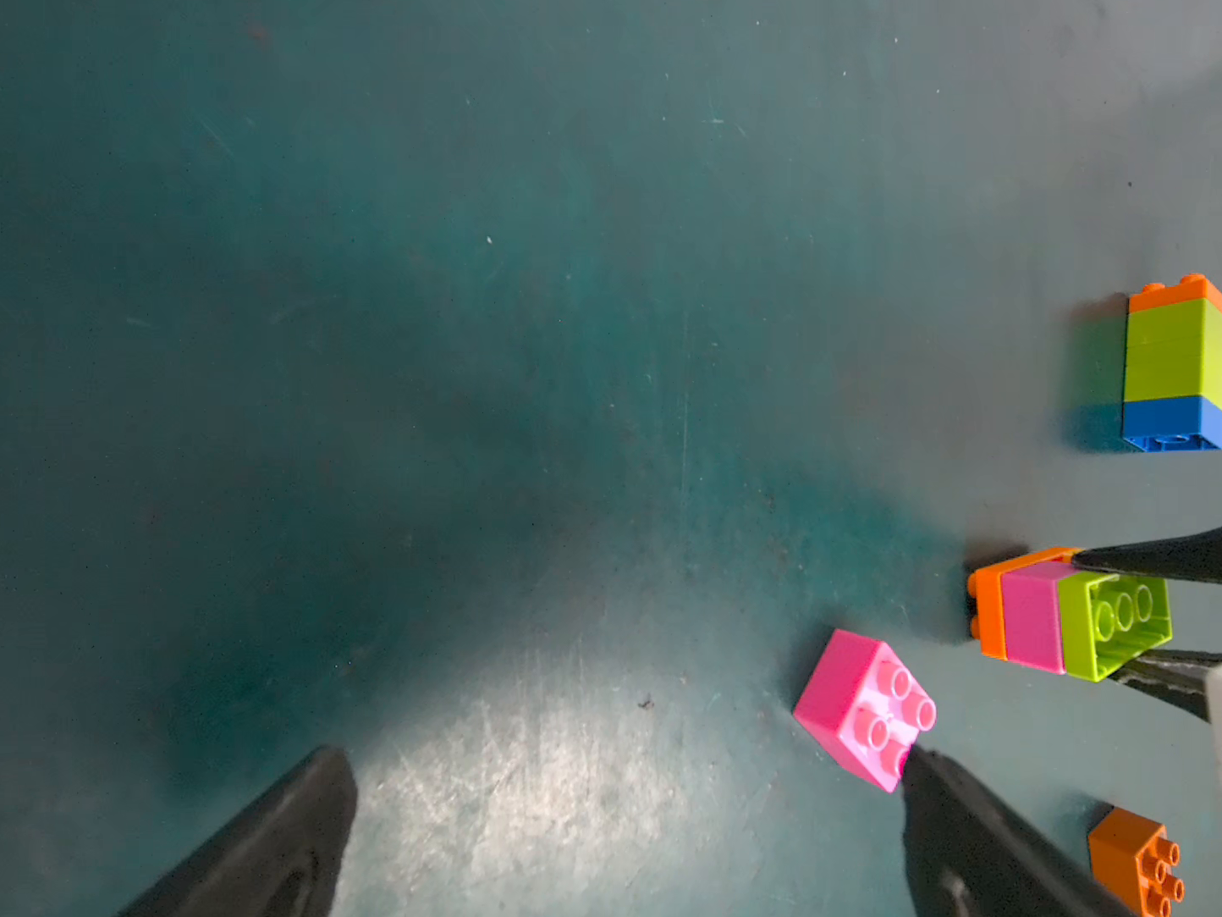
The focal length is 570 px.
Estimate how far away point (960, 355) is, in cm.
22.6
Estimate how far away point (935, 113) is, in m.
0.223
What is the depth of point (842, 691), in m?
0.169
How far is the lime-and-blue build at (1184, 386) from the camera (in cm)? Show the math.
Real size ≈ 8.1 cm
Edge pixels: (1182, 450), (1190, 275)
Apparent size = √((1190 − 1182)² + (450 − 275)²) = 175 px
Depth = focal length × real size / apparent size = 570 × 8.1 / 175 = 26.4 cm
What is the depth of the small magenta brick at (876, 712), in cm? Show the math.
Real size ≈ 3.6 cm
Edge pixels: (812, 674), (917, 737)
Apparent size = √((917 − 812)² + (737 − 674)²) = 122 px
Depth = focal length × real size / apparent size = 570 × 3.6 / 122 = 16.8 cm
